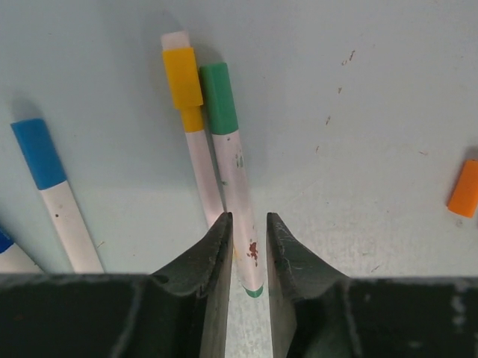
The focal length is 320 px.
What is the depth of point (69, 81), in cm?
13.9
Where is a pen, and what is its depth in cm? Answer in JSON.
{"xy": [213, 72], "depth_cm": 13.6}
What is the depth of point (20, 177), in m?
0.15
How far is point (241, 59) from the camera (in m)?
0.14
